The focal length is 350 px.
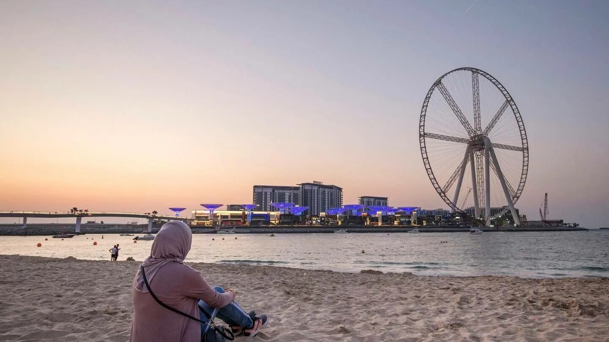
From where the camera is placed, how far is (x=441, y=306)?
702 centimetres

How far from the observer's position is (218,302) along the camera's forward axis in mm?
3213

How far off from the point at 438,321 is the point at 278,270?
29.6 ft

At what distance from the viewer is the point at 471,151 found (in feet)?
261

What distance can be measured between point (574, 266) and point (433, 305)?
70.3ft

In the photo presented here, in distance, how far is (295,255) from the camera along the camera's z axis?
31.5 meters

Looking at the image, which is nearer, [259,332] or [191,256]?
[259,332]

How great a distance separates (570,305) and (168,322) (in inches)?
298

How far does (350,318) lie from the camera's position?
19.7ft

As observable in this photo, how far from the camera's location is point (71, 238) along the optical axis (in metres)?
79.4

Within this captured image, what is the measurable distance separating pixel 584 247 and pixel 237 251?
4250 centimetres

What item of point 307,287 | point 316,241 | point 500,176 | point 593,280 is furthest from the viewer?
point 500,176

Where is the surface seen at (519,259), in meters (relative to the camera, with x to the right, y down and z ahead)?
(16.54, 6.85, 26.78)

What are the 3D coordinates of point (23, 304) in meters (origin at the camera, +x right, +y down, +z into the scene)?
(-5.14, 2.44, 6.36)

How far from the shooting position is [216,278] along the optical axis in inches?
442

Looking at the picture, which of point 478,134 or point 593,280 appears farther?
point 478,134

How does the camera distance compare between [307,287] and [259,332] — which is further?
[307,287]

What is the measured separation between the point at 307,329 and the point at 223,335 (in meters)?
2.29

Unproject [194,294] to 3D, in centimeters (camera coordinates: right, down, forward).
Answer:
(-94, 105, 297)

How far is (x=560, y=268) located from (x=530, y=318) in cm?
1900

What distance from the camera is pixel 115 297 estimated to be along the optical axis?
7293 mm

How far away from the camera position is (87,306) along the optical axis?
644 cm

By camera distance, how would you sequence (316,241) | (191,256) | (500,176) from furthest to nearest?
(500,176), (316,241), (191,256)
